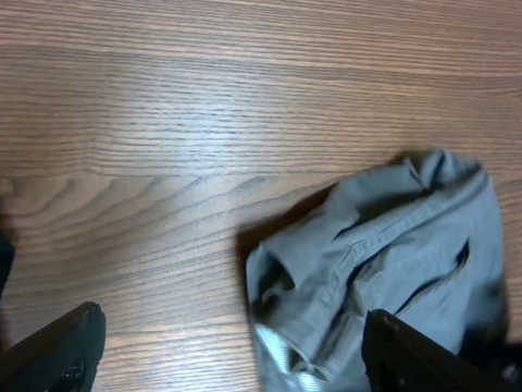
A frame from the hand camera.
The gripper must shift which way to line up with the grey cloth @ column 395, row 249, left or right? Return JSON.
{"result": "right"}
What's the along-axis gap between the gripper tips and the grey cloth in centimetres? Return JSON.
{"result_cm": 19.0}
